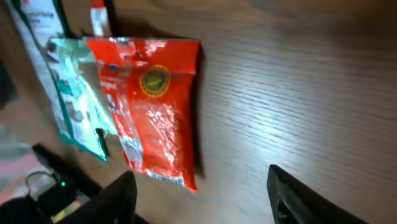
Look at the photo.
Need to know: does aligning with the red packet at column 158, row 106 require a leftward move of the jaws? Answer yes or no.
Yes.
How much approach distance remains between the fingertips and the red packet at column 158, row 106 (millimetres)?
90 millimetres.
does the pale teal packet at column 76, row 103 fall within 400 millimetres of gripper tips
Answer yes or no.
Yes.
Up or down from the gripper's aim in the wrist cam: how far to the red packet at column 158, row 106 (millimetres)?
Up by 2 millimetres.
